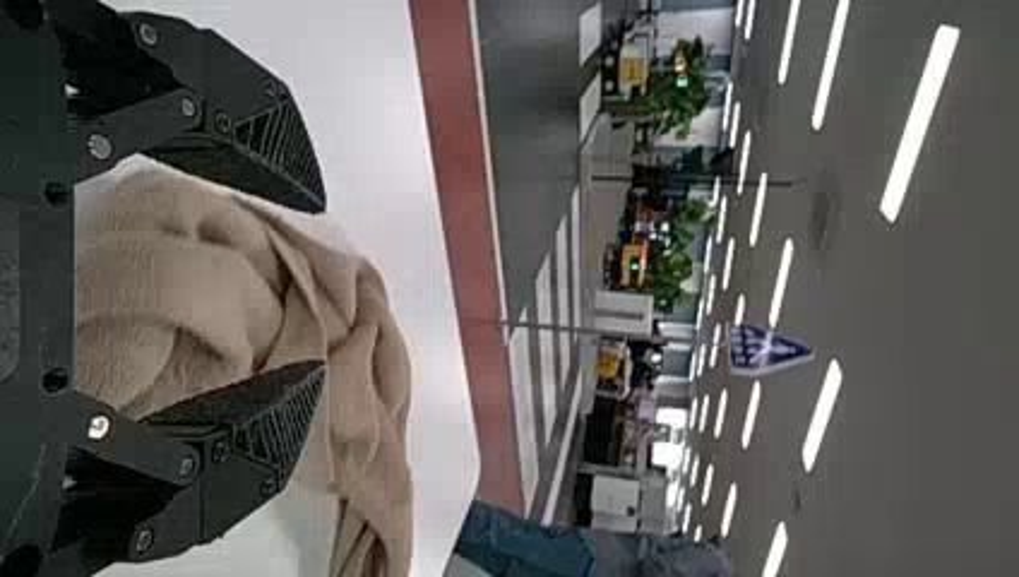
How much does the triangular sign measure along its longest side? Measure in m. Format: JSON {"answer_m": 0.47}
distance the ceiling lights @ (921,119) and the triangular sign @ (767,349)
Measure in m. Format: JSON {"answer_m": 1.85}
